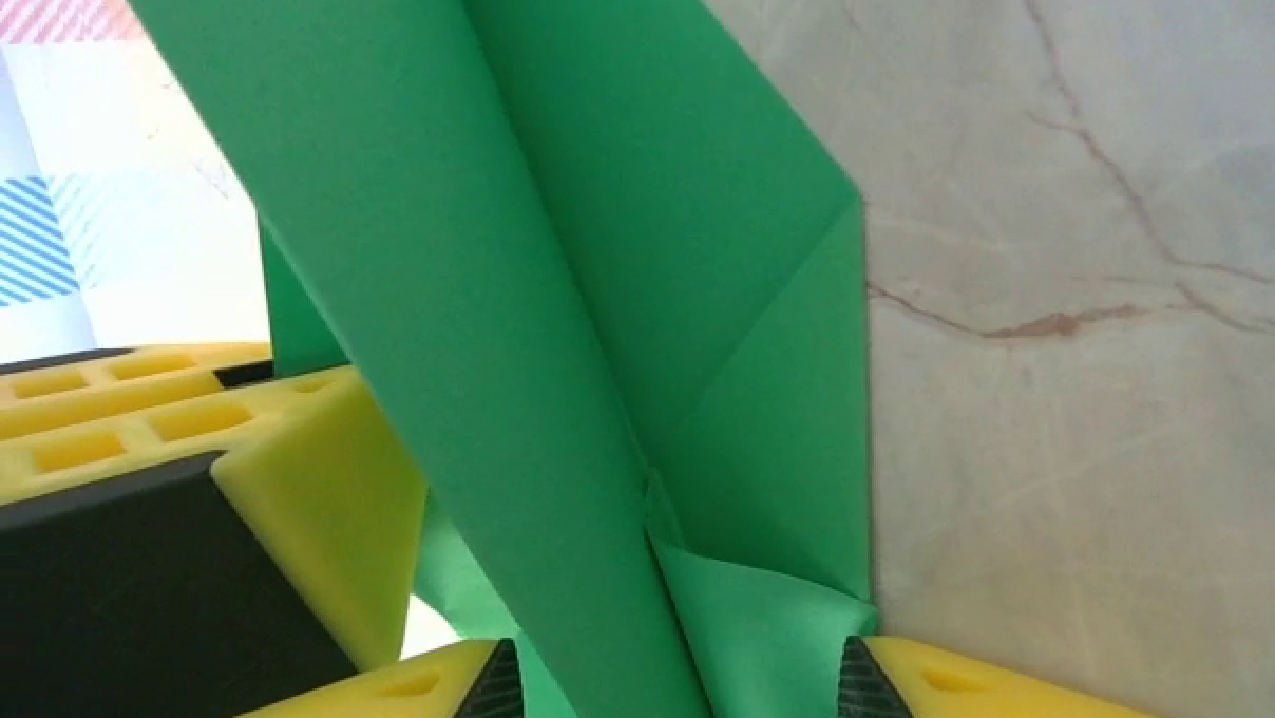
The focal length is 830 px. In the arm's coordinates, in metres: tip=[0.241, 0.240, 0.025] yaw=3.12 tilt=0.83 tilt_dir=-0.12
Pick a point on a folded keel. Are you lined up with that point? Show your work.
Folded keel: pixel (528, 239)
Going straight down, the gripper lands at: (753, 631)
Error right in the picture ≈ -0.034 m
Error up in the picture ≈ 0.044 m
Picture right, in the arm's axes = (cos(yaw), sin(yaw)) = (cos(3.12), sin(3.12)) = (-1.000, 0.022)
Picture up, in the arm's axes = (-sin(yaw), cos(yaw)) = (-0.022, -1.000)
Move = error right * picture right + error up * picture up = -0.034 * (-1.000, 0.022) + 0.044 * (-0.022, -1.000) = (0.033, -0.045) m
New position = tip + move = (0.241, 0.240) + (0.033, -0.045) = (0.274, 0.195) m
Length of the move = sqrt(0.033^2 + (-0.045)^2) = 0.056 m
Lined up (within 0.02 m)? 0.056 >= 0.02, so no
